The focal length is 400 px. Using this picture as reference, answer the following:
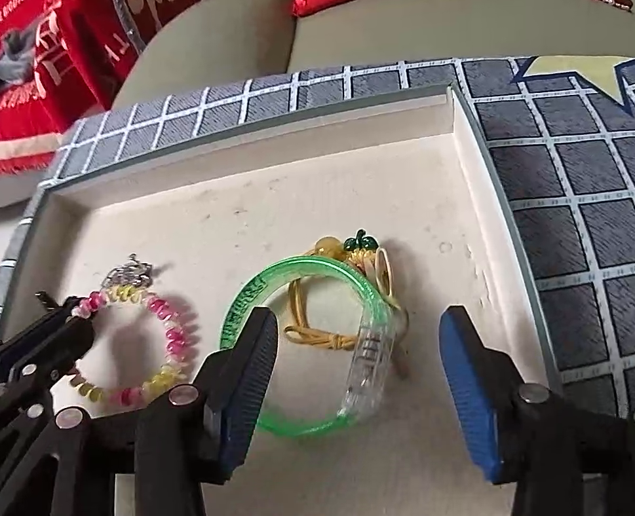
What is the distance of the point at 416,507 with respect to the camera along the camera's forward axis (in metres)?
0.130

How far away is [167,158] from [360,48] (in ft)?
1.105

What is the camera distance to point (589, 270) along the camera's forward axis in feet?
0.505

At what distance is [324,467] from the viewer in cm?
14.7

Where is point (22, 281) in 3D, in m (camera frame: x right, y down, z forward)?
(-0.202, 0.022, 0.222)

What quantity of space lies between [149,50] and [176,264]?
0.456 meters

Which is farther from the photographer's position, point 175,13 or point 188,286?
point 175,13

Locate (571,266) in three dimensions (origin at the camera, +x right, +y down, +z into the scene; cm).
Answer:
(11.5, 0.6, 15.8)

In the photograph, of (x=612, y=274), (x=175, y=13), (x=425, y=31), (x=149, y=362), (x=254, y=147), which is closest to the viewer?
(x=612, y=274)

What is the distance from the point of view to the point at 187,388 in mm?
83

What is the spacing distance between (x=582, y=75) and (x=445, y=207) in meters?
0.153

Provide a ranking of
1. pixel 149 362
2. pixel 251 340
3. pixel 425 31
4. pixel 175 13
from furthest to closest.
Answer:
pixel 175 13
pixel 425 31
pixel 149 362
pixel 251 340

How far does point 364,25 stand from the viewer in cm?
47.9

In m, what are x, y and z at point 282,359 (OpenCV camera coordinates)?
(-0.016, 0.045, 0.174)

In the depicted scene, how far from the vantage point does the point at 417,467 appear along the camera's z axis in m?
0.138

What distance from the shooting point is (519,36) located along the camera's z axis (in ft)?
1.215

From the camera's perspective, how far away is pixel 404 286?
17.7 centimetres

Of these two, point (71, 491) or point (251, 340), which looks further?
point (251, 340)

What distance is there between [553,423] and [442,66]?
249 mm

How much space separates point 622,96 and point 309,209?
218 mm

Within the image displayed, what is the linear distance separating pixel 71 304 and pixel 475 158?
0.756ft

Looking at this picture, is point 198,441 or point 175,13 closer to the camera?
point 198,441

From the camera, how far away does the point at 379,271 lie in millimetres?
175
